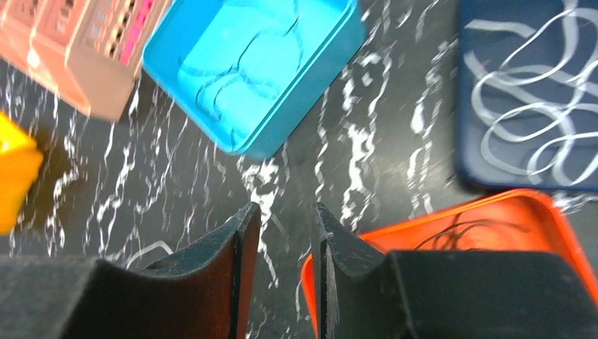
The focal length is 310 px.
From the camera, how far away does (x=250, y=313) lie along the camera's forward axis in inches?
12.79

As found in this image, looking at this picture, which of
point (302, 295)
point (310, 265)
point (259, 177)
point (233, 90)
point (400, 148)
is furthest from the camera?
point (233, 90)

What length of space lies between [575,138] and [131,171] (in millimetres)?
475

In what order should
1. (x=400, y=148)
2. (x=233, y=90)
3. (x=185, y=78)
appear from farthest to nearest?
1. (x=185, y=78)
2. (x=233, y=90)
3. (x=400, y=148)

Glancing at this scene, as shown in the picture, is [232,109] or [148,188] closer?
[232,109]

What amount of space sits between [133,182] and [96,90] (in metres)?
0.126

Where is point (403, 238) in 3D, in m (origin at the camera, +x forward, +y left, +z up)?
(0.273, -0.093, -0.059)

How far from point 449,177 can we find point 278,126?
0.163 metres

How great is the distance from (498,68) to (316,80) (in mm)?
157

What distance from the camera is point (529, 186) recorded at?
238 mm

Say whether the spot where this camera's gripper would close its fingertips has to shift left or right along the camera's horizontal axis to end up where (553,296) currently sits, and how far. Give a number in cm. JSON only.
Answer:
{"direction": "right", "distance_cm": 3.4}

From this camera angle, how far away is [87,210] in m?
0.437

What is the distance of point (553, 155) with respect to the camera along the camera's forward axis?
23.7 centimetres

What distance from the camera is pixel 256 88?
1.140 feet

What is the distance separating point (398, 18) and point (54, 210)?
1.782 ft

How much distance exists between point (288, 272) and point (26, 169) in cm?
45.6

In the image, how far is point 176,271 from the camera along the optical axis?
6.6cm

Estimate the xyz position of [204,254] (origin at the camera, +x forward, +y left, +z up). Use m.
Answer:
(0.082, 0.025, -0.022)

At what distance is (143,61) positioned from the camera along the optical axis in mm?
339

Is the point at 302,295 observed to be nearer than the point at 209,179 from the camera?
Yes

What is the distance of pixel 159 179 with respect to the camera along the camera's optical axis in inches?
15.40

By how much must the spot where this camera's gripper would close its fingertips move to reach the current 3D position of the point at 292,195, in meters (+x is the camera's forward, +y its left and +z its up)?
(0.171, 0.000, -0.006)

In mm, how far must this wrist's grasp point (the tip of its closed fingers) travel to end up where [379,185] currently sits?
162

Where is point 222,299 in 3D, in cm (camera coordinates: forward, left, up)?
(8.2, 2.1, -3.4)

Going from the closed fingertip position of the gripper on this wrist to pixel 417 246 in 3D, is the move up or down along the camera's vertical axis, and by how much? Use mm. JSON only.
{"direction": "down", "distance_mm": 41}

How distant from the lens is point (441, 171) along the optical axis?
26.9cm

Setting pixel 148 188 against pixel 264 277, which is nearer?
pixel 264 277
